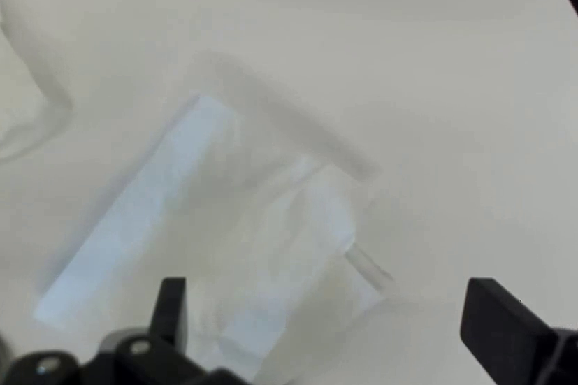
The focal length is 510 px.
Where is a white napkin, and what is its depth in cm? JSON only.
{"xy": [237, 209], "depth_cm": 20.4}
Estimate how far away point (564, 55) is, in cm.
19.3
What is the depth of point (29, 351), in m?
0.22
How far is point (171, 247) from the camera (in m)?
0.21
